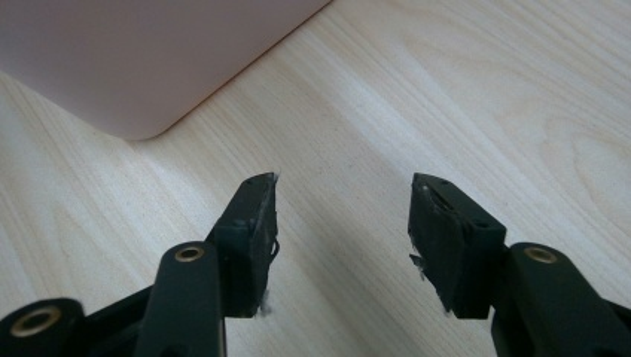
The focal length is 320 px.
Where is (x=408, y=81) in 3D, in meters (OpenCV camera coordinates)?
(0.044, -0.046, 0.153)

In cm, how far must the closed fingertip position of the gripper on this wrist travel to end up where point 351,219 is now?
2.5

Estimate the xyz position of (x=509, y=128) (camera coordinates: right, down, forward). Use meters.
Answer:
(0.087, -0.022, 0.143)

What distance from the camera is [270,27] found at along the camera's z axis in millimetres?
147

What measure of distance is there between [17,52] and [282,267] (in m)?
0.11

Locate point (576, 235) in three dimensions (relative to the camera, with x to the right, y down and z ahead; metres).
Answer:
(0.104, 0.023, 0.128)

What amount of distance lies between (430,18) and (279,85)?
3.33 inches

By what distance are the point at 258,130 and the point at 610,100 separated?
160 mm

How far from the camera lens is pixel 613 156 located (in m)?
0.14

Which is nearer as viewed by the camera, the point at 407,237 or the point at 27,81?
the point at 27,81

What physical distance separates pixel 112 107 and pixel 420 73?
0.13 metres

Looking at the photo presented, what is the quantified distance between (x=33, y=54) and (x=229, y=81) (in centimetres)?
7.7

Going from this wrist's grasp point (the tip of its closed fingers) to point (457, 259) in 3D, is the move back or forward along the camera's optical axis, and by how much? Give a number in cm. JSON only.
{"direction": "back", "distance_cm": 3.9}

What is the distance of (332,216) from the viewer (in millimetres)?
135

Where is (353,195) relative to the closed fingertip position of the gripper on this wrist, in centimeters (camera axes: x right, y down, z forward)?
(0.7, 0.1, 2.5)

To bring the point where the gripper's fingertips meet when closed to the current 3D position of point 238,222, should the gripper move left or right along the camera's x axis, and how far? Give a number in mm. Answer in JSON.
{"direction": "left", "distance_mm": 26}

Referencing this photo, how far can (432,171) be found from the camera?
139 millimetres

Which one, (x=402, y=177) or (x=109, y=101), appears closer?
(x=109, y=101)

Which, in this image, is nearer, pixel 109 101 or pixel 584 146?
pixel 109 101

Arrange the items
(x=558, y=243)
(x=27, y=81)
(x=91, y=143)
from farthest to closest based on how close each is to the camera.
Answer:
(x=91, y=143) → (x=558, y=243) → (x=27, y=81)

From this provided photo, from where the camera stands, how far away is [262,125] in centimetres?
14.9

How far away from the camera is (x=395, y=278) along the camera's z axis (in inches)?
4.97

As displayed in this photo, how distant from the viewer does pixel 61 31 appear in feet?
0.29

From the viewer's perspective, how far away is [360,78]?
0.15 metres

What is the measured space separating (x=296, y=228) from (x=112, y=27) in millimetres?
93

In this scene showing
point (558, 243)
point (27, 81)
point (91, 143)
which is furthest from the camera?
point (91, 143)

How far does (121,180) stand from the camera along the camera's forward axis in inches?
5.67
